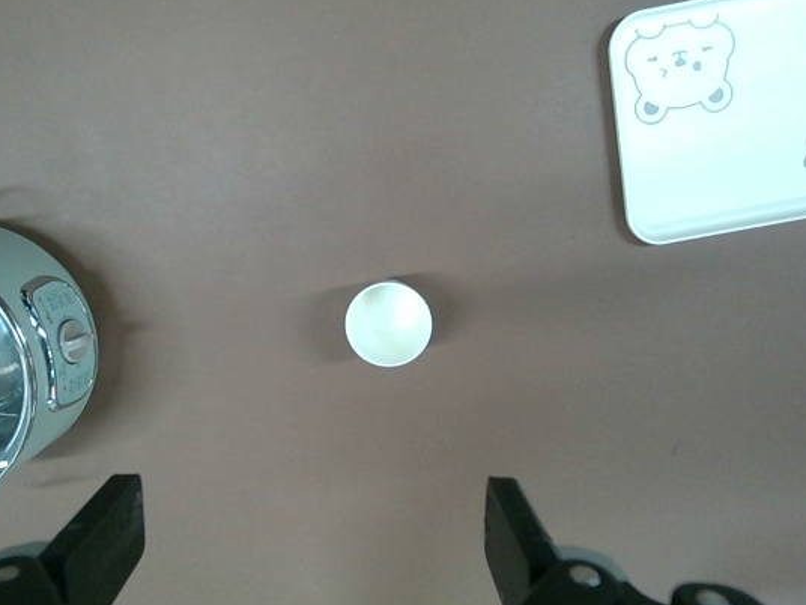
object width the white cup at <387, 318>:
8.8cm
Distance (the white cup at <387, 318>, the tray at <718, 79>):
39.3cm
